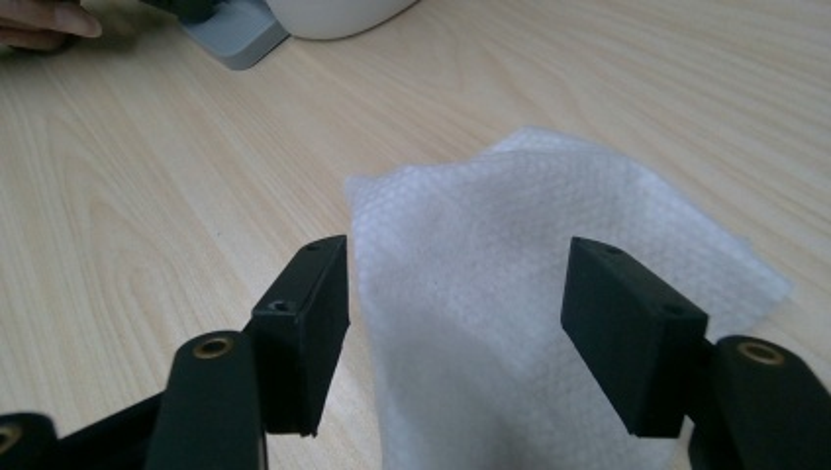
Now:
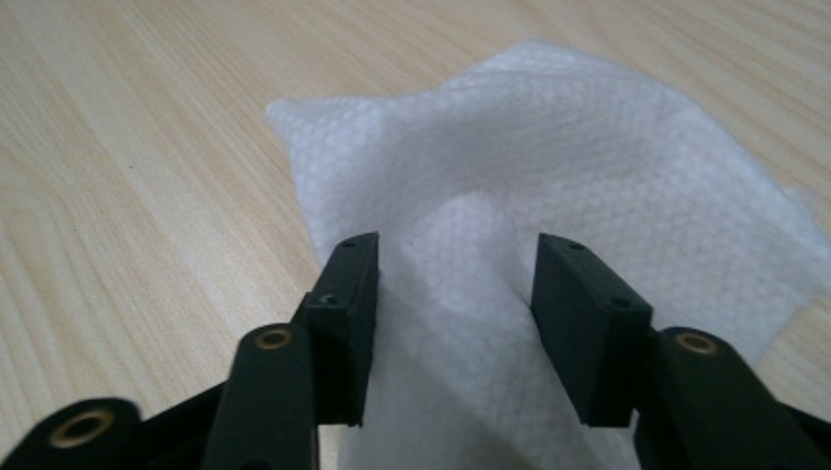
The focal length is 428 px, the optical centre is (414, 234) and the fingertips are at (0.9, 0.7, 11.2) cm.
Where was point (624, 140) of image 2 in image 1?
[603, 197]
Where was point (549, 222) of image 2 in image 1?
[557, 266]
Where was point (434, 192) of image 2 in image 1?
[461, 242]
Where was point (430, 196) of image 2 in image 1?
[458, 245]
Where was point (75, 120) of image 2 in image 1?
[176, 198]
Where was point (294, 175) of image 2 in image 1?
[354, 228]
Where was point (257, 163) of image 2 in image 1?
[314, 229]
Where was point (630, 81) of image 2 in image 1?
[602, 155]
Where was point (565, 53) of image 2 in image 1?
[553, 136]
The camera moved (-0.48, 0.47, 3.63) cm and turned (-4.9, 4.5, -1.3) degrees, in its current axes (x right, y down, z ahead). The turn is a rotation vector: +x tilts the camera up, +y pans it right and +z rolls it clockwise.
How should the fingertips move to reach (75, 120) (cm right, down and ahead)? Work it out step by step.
In image 1: (176, 198)
Lens distortion: small
With the camera's turn undone = (176, 198) rotated by (4.9, -4.5, 1.3) degrees = (128, 152)
Disparity in x = 128 - 75 = 53 px
Pixels from centre = 128 - 414 = -286 px
Depth = (focal length * move right - pixels from centre * move ahead) / disparity = (428 * (-0.48) - (-286) * 3.63) / 53 = (-205.44 - (-1038.18)) / 53 = 832.74 / 53 = 15.7 cm
Right of the camera ~ -12.6 cm
Down from the camera ~ -4.3 cm
From the fingertips = (right, down, depth) - fingertips = (-12.6, -4.3, 15.7) - (0.9, 0.7, 11.2) = (-13.5, -5.0, 4.5) cm
Is that point where the fingertips would close? no
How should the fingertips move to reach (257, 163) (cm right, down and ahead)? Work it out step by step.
In image 1: (314, 229)
Lens distortion: small
With the camera's turn undone = (314, 229) rotated by (4.9, -4.5, 1.3) degrees = (278, 189)
Disparity in y = 189 - 163 = 26 px
Pixels from centre = 189 - 234 = -45 px
Depth = (focal length * move down - pixels from centre * move ahead) / disparity = (428 * 0.47 - (-45) * 3.63) / 26 = (201.16 - (-163.35)) / 26 = 364.51 / 26 = 14.0 cm
Right of the camera = (x - centre x) * depth / focal length = (257 - 414) * 14.0 / 428 = -5.1 cm
Down from the camera = (y - centre y) * depth / focal length = (163 - 234) * 14.0 / 428 = -2.3 cm
From the fingertips = (right, down, depth) - fingertips = (-5.1, -2.3, 14.0) - (0.9, 0.7, 11.2) = (-6.0, -3.0, 2.8) cm
Is that point where the fingertips would close? no
